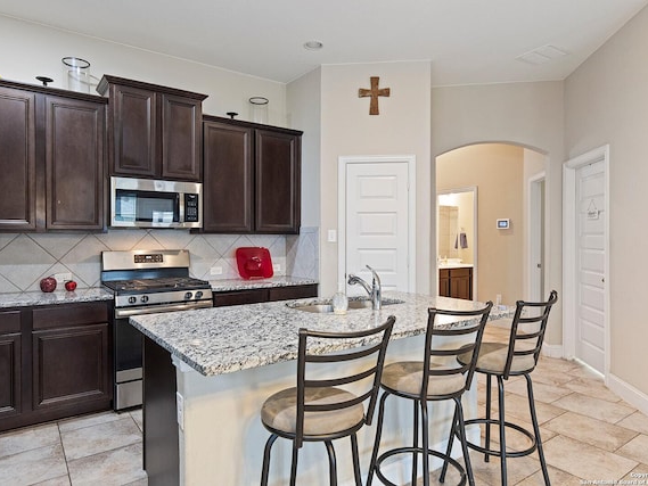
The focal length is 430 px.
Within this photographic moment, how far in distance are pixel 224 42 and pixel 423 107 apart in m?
1.99

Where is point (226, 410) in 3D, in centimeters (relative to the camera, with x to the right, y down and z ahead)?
(-41, 70, 179)

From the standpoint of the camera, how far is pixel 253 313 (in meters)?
2.30

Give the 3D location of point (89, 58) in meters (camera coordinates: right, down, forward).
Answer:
(-2.06, -1.62, 3.76)

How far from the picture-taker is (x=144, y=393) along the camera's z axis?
223 centimetres

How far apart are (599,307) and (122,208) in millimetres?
4540

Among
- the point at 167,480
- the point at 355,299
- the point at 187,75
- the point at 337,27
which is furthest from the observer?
the point at 187,75

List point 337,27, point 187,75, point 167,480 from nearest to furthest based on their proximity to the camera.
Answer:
point 167,480, point 337,27, point 187,75

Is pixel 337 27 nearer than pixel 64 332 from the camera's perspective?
No

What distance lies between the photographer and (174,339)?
1713mm

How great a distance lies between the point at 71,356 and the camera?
311 centimetres

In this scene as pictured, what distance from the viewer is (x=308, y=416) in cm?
161

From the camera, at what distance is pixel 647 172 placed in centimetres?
341

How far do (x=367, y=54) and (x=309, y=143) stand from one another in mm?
1045

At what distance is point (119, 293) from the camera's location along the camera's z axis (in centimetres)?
326

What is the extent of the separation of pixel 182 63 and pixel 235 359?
374cm

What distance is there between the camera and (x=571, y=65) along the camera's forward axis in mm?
4480

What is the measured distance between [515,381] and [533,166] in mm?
3077

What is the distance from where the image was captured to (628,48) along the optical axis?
3.65 m

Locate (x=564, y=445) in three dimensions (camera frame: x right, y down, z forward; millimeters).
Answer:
(1554, 1312, 2841)

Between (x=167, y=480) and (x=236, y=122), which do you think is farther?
(x=236, y=122)

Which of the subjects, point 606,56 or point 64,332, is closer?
point 64,332

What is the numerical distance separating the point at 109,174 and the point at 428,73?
312cm
